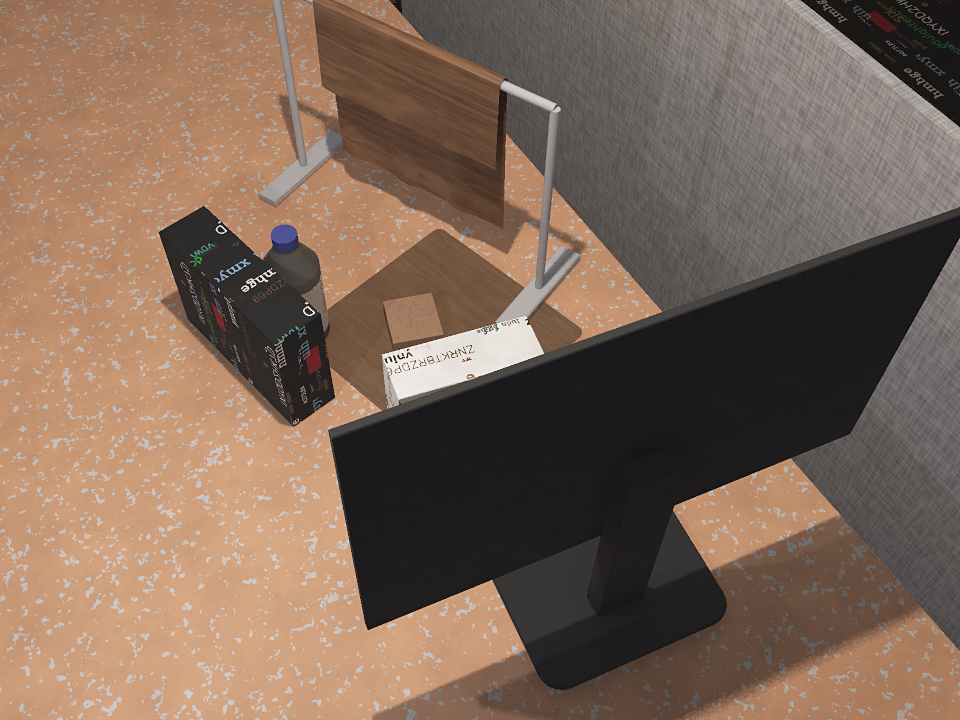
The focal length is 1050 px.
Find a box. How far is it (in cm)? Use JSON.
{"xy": [412, 321], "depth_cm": 130.7}
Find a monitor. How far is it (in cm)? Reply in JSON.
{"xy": [621, 453], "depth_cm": 88.2}
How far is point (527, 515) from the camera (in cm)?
89.8
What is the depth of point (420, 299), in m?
1.328
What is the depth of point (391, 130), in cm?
133.8
